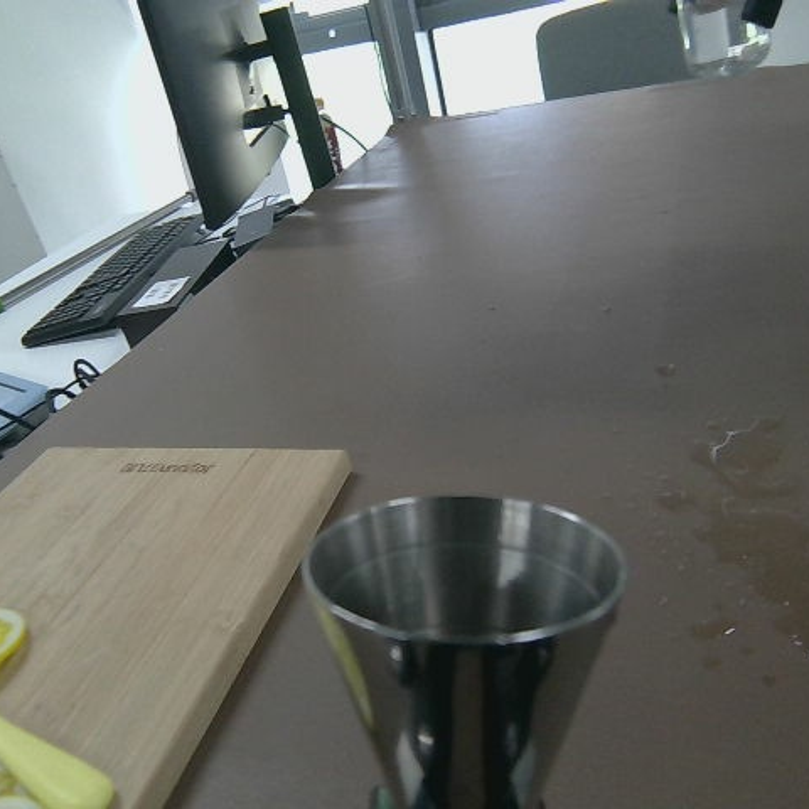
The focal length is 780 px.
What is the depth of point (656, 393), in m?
0.497
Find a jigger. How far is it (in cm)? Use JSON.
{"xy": [467, 607], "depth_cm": 14.4}
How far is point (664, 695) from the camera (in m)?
0.312
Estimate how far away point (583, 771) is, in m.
0.292
